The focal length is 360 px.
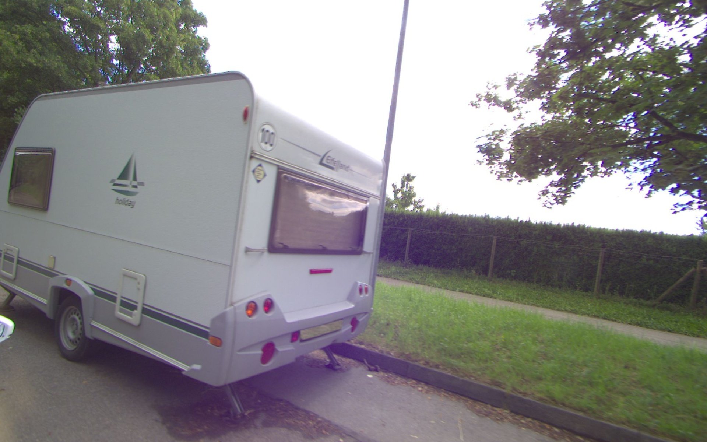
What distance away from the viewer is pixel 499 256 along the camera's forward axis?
13.3 meters

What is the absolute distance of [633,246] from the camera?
1142 centimetres

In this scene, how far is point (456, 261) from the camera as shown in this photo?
1399 centimetres

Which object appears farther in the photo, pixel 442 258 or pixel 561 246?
pixel 442 258

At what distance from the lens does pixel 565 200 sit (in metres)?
7.34

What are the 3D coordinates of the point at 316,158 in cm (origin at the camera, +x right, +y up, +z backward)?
(-32, 58, -301)

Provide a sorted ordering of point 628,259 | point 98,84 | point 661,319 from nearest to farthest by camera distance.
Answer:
point 98,84 → point 661,319 → point 628,259

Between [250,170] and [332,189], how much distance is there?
1.07 meters

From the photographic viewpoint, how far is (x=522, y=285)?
12.4 m

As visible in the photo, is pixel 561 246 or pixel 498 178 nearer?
pixel 498 178

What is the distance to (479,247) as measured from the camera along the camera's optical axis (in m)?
13.6

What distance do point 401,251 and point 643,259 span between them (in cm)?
801

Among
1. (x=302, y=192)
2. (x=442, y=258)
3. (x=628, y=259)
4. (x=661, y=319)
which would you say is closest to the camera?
(x=302, y=192)

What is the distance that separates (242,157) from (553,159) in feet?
16.0

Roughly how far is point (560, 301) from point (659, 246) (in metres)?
3.40

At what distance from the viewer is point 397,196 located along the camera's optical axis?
20351mm

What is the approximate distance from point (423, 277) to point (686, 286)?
7.79 metres

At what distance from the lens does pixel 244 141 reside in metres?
2.41

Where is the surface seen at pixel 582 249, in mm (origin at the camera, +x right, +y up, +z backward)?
(7548, -583, -12041)

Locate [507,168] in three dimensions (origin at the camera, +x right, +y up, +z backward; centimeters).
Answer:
(256, 102, -612)

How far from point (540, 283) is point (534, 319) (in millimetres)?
7242

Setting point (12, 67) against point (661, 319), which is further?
point (661, 319)

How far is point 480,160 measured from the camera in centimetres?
662
